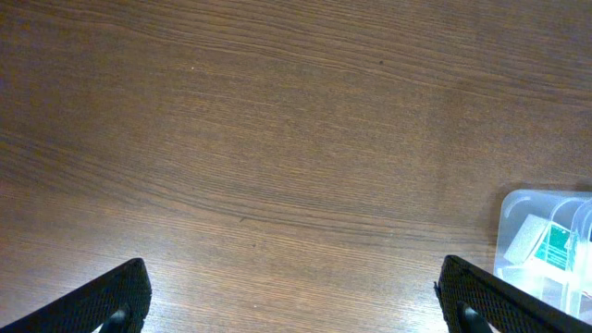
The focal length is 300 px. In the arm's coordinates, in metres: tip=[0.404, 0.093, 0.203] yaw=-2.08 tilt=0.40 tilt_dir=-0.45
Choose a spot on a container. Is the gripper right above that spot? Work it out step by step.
Container: pixel (543, 252)
Spot straight below the gripper: (301, 187)
Offset right in the picture: about 0.231 m
Offset up in the picture: about -0.055 m
Picture right, in the arm's axes = (cos(yaw), sin(yaw)) = (cos(-2.08), sin(-2.08)) = (-0.487, -0.873)
Picture up, in the arm's axes = (-sin(yaw), cos(yaw)) = (0.873, -0.487)
Move = offset right * picture right + offset up * picture up = 0.231 * (-0.487, -0.873) + (-0.055) * (0.873, -0.487) = (-0.161, -0.175) m
New position = tip + move = (0.404, 0.093) + (-0.161, -0.175) = (0.243, -0.082) m
Length of the move = sqrt((-0.161)^2 + (-0.175)^2) = 0.238 m
Lined up (within 0.02 m)? 0.238 >= 0.02, so no
